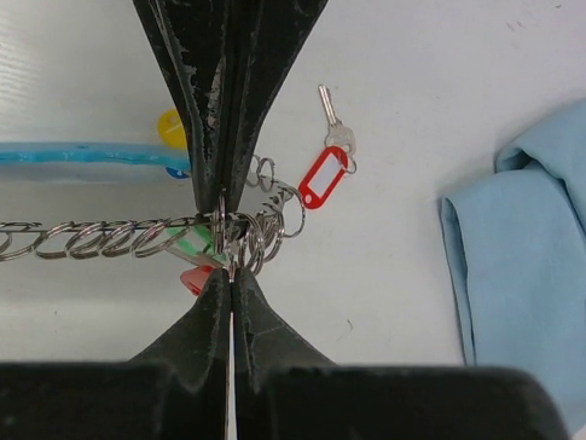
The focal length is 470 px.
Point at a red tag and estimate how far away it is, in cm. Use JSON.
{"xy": [331, 165], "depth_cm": 32.2}
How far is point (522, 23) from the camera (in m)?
0.412
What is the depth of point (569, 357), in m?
0.388
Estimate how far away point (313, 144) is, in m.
0.316
